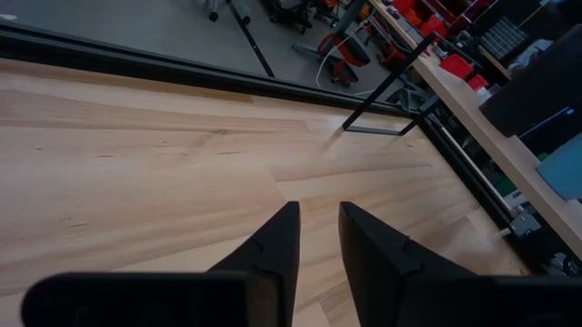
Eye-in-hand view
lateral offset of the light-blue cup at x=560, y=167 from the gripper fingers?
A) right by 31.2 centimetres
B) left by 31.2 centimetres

A

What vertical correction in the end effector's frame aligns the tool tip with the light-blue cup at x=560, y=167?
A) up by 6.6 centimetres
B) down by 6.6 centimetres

B

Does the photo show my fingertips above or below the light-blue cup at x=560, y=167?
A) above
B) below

B

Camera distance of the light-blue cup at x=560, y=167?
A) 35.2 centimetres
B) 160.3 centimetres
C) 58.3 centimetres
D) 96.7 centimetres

A

